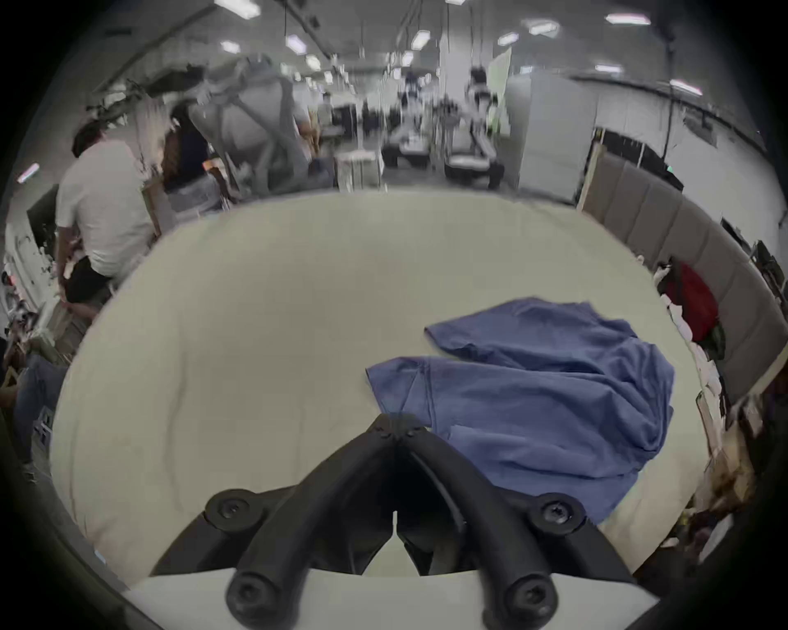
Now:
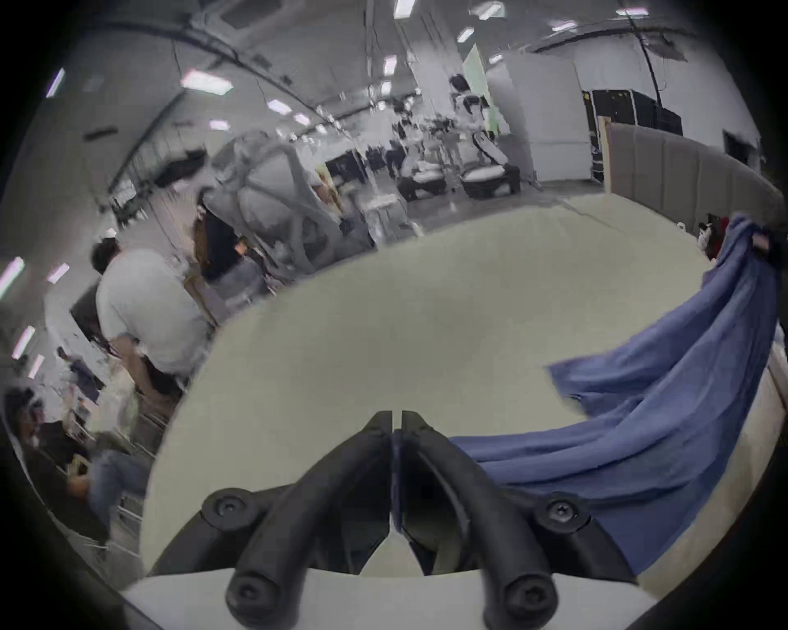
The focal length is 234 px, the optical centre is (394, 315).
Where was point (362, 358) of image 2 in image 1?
[289, 276]
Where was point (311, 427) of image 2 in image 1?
[220, 333]
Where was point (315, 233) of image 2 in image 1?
[282, 161]
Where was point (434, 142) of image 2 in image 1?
[432, 120]
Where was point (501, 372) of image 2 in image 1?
[424, 312]
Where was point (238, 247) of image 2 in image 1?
[205, 164]
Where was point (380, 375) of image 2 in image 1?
[302, 293]
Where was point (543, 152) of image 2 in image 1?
[534, 162]
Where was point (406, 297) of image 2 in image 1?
[350, 232]
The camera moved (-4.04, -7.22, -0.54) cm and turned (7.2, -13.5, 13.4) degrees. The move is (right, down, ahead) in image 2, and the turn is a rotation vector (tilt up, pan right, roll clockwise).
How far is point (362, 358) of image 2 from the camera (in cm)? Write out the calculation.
Match in image 1: (289, 276)
Lens distortion: too large to triangulate
Depth ≈ 47.5 cm
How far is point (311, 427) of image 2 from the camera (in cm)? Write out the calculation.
Match in image 1: (220, 333)
Lens distortion: too large to triangulate
Depth ≈ 38.1 cm
